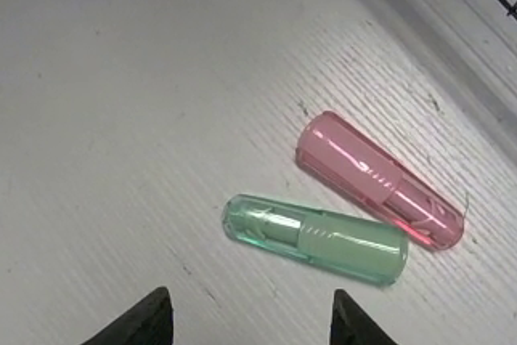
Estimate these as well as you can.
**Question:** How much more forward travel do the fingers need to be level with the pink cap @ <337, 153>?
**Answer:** About 5.0 in along the axis.

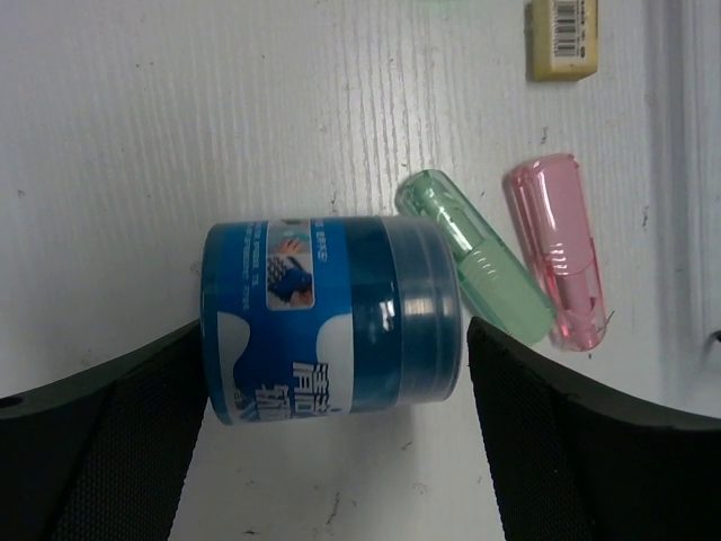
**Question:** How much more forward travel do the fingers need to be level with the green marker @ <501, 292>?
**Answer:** About 1.0 in along the axis.

